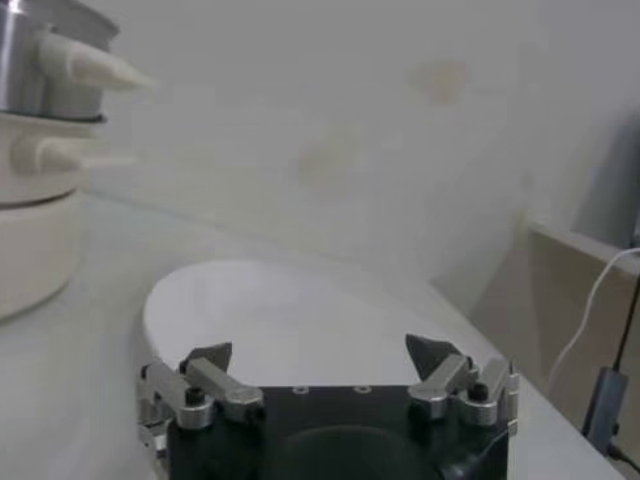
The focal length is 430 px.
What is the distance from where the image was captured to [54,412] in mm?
237

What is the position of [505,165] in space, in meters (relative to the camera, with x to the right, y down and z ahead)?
(0.317, -0.128, 0.752)

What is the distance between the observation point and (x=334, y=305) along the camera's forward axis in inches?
19.47

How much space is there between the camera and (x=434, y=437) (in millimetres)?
138

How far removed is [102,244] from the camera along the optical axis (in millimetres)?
485

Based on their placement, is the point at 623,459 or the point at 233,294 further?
the point at 623,459

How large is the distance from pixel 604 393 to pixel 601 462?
0.150 m

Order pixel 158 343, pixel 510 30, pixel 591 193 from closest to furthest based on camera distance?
pixel 158 343 → pixel 510 30 → pixel 591 193

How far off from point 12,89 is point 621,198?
36.13 inches

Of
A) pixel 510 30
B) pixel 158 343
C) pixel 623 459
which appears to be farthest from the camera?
pixel 510 30

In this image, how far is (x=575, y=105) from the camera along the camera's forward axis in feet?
2.453

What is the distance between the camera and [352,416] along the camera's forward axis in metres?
0.146

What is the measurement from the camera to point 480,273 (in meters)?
0.789

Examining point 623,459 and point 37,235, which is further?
point 623,459

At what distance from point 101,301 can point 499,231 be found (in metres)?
0.660

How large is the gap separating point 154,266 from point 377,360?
260 millimetres

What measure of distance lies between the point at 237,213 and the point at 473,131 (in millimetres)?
416

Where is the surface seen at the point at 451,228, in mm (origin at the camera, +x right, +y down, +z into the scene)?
(230, -19, 763)

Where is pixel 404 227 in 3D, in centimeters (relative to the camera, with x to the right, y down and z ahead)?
(14.5, -2.1, 74.9)

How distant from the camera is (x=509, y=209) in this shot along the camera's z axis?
771mm

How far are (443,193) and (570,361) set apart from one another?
0.425 meters

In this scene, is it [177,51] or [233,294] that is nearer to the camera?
[233,294]

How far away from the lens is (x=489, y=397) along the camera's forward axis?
0.152 m
